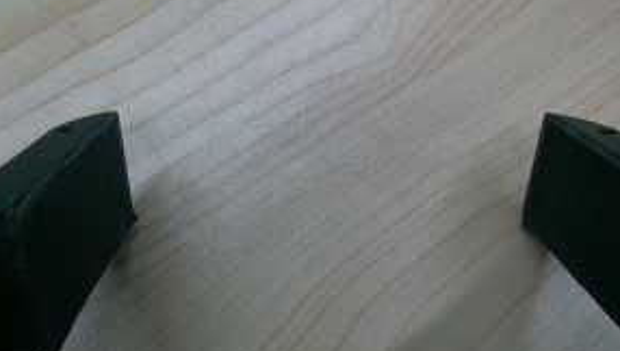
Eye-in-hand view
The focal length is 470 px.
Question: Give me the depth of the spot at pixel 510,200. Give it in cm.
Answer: ~10.7 centimeters

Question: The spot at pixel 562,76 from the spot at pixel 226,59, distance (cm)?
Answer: ~8.5 centimeters

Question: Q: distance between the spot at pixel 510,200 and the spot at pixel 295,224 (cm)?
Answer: ~4.8 centimeters

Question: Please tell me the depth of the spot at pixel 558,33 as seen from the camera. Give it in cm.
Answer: ~12.4 centimeters

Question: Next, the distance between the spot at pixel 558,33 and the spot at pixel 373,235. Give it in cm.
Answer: ~7.6 centimeters

